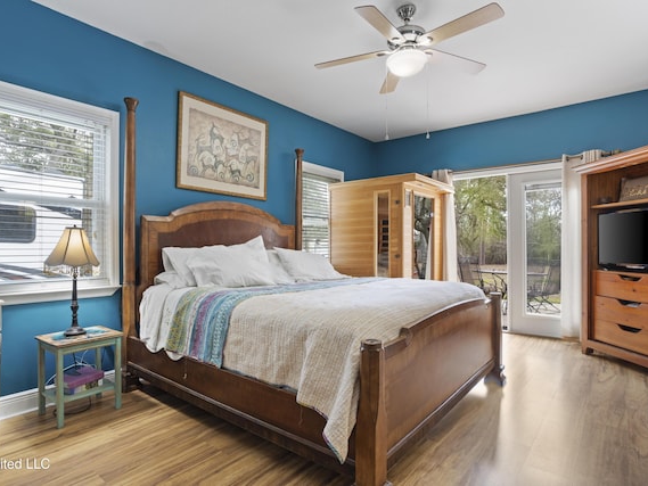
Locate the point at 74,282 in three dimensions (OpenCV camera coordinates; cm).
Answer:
(-158, 25, 240)

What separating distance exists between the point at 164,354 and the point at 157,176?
1.50 m

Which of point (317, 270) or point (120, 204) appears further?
point (317, 270)

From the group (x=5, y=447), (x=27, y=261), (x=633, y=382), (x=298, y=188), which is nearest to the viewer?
(x=5, y=447)

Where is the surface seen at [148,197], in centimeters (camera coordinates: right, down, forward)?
(-144, -37, 313)

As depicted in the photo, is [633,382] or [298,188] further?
[298,188]

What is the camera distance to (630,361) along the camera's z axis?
3523mm

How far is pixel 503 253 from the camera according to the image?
5.46 m

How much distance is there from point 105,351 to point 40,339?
64 centimetres

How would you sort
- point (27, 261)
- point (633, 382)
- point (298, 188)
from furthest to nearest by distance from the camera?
point (298, 188), point (633, 382), point (27, 261)

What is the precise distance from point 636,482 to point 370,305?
142cm

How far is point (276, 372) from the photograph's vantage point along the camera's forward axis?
6.03ft

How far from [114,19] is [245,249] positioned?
1.93m

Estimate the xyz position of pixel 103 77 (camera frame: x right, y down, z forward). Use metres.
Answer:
(-1.64, -1.22, 2.83)

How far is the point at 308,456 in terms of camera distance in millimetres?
1745

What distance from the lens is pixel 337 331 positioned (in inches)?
65.2

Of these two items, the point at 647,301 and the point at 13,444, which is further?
the point at 647,301

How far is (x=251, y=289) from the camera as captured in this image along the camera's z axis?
8.57 feet

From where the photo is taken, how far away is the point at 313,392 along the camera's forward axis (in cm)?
165

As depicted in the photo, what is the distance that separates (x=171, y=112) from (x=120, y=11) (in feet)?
2.65

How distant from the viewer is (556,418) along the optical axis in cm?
243

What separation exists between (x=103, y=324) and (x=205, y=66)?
2.33 m

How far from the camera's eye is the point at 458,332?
7.91 ft
